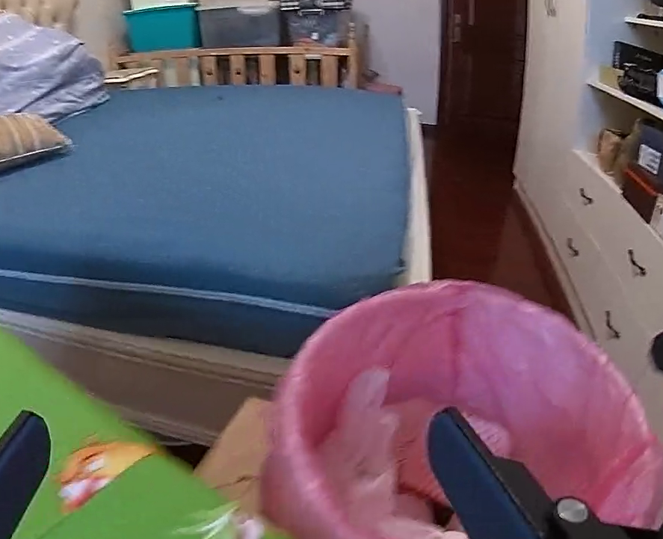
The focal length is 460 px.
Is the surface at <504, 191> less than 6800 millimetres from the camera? Yes
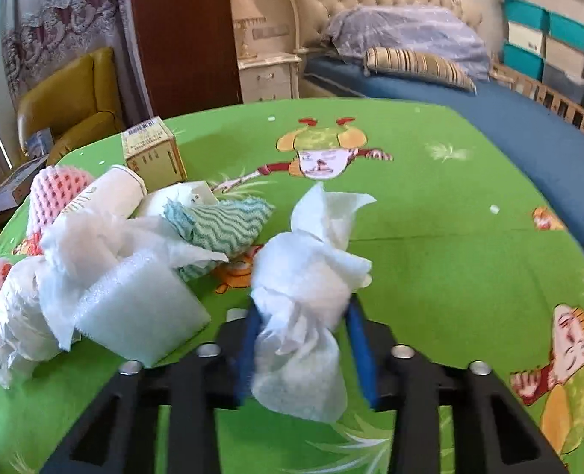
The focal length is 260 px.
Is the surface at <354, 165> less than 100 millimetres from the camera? No
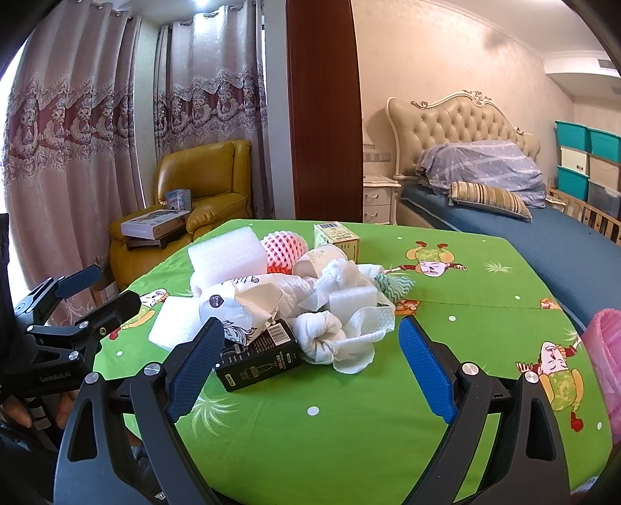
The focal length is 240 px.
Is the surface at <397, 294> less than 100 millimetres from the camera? No
